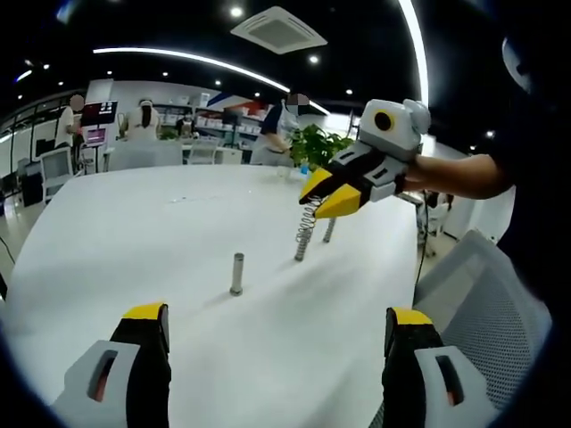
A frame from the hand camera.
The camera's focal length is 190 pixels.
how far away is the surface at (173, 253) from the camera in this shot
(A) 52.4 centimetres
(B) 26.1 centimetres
B
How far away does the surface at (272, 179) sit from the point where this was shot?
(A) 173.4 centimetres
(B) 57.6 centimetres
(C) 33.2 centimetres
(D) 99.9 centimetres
D
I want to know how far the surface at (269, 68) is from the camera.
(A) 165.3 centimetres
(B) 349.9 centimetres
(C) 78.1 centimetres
B
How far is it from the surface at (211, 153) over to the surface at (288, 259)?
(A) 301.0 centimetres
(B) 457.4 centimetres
A
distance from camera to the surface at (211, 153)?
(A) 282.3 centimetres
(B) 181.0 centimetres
A
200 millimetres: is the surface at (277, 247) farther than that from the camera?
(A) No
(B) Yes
B
